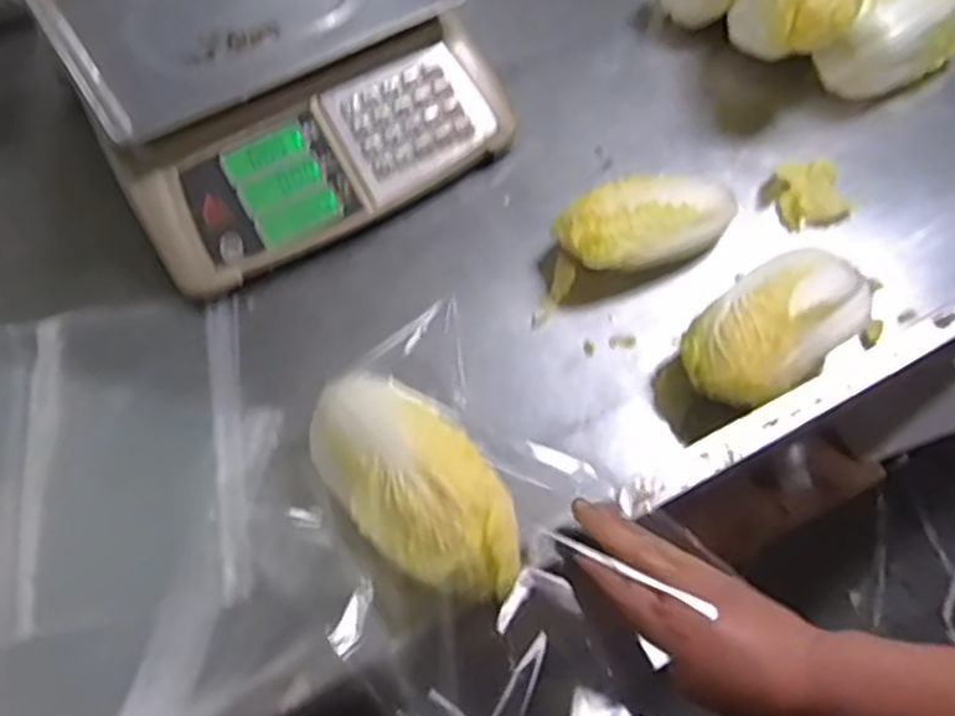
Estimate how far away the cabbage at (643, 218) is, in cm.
66.2
